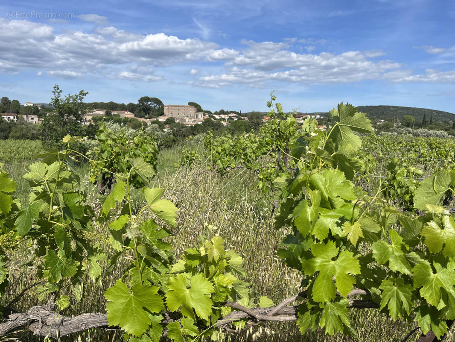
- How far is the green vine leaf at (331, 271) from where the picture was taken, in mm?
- About 1002 mm
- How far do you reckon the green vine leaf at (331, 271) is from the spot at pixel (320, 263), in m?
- About 0.031 m
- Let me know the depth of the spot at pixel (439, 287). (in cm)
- About 100.3 cm
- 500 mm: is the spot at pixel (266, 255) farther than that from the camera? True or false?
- True
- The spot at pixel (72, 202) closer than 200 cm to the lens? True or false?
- True
